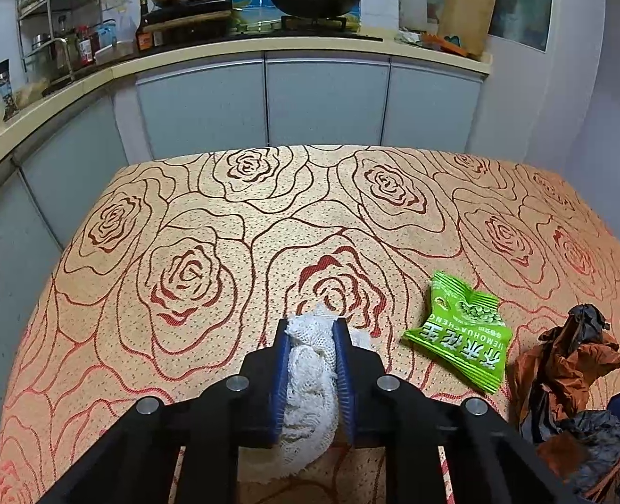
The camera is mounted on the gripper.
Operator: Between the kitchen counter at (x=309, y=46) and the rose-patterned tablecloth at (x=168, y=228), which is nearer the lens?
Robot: The rose-patterned tablecloth.
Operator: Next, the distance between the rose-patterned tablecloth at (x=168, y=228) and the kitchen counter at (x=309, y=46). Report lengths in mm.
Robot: ~689 millimeters.
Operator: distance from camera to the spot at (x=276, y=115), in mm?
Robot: ~765 millimeters.
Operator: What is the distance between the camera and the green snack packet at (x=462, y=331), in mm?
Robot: ~126 millimeters.
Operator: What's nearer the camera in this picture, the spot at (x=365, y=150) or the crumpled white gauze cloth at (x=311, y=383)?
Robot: The crumpled white gauze cloth at (x=311, y=383).
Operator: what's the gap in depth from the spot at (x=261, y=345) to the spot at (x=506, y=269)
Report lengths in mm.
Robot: ~42 millimeters.
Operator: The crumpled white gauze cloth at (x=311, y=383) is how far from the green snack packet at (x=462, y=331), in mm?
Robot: ~83 millimeters.
